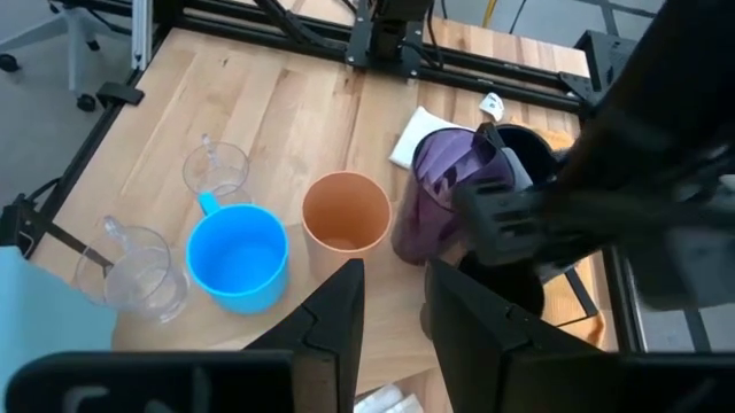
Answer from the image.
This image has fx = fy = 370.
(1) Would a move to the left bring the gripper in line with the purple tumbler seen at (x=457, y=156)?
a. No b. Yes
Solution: a.
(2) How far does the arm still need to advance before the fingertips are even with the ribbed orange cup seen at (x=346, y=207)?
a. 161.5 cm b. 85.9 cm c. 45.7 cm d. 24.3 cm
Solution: d.
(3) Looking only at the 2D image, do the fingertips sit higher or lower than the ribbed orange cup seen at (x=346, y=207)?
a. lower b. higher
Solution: a.
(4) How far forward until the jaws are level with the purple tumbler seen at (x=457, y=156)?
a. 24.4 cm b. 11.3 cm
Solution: a.
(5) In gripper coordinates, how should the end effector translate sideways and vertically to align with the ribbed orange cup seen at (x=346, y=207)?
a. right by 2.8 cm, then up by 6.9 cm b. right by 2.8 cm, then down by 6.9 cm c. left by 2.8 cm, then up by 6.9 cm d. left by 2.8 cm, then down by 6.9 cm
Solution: d.
